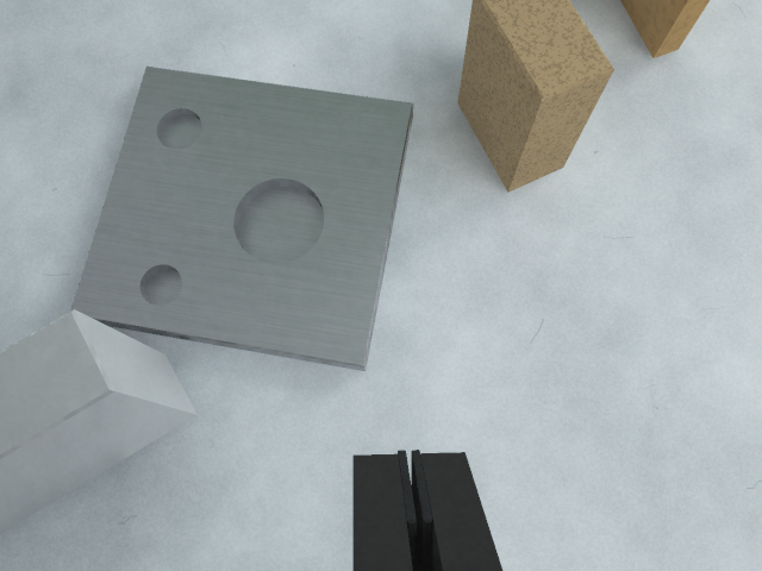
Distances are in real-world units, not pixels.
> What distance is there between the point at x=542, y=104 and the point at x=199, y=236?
12.1 centimeters
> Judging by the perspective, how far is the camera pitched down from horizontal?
74°
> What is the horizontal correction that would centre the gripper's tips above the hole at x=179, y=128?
14.8 centimeters
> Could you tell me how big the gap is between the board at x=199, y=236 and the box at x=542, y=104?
1.7 centimeters
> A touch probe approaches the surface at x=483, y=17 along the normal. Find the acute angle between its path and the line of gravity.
89°
